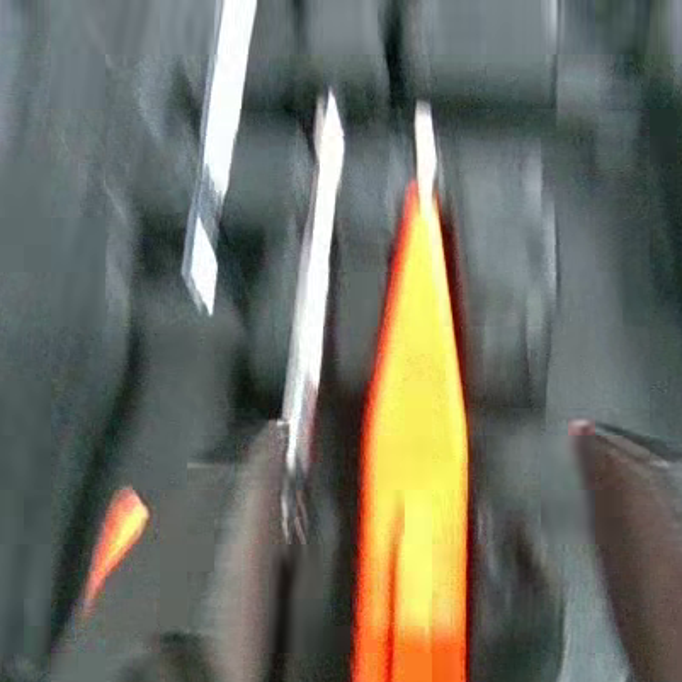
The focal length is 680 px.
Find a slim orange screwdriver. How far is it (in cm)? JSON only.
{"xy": [409, 676], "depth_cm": 9.5}
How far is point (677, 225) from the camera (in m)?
0.14
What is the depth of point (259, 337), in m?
0.12
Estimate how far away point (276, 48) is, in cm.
14.8
